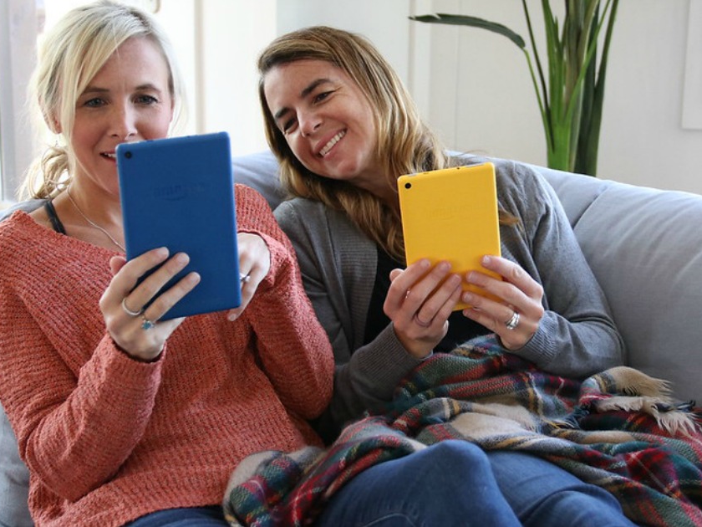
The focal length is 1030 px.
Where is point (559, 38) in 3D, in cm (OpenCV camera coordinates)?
(59, -63, 289)

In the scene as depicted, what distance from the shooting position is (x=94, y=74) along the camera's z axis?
1399mm

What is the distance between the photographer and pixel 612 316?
1.66m

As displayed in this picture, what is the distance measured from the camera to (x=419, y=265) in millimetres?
1351

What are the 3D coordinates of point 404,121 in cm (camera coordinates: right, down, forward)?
(9, -24, 173)

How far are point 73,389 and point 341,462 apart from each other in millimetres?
354

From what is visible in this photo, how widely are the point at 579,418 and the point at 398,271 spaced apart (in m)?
0.34

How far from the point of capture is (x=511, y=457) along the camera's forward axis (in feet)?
4.22

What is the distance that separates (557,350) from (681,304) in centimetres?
22

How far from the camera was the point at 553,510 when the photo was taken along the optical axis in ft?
3.81

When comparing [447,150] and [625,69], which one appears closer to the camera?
[447,150]

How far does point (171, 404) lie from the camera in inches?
54.4

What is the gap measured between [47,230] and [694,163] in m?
2.17

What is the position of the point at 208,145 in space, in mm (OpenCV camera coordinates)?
(-160, -132, 1161)

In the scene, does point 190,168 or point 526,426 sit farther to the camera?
point 526,426

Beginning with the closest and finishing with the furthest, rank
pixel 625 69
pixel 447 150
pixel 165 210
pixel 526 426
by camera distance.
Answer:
pixel 165 210, pixel 526 426, pixel 447 150, pixel 625 69

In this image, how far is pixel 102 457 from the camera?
1258 mm

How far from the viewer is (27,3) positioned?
3.86 m

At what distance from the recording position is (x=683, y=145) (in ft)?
9.91

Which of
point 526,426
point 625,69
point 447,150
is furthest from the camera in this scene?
point 625,69

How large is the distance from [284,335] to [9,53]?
296 cm

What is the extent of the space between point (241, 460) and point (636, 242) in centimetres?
75

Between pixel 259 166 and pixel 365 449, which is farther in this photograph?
pixel 259 166
